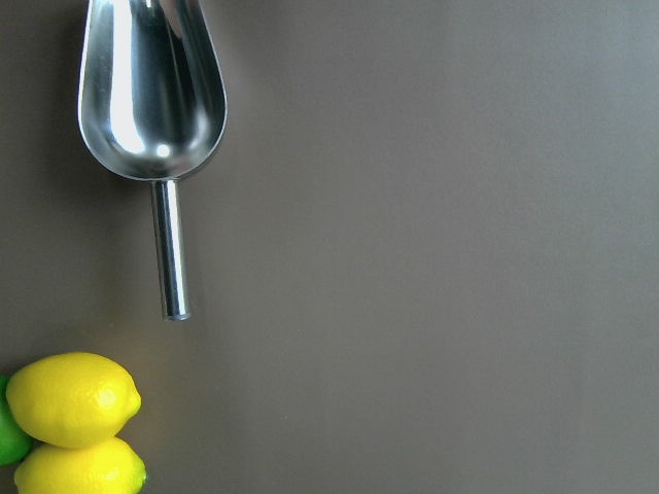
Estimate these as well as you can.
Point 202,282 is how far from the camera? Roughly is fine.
Its depth is about 38 cm.
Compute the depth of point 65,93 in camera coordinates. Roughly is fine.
Depth: 35 cm.
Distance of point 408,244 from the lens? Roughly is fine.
About 38 cm from the camera.
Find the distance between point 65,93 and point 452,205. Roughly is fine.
Around 30 cm.
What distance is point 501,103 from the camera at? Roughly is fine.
It's roughly 37 cm from the lens.
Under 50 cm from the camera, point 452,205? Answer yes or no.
yes
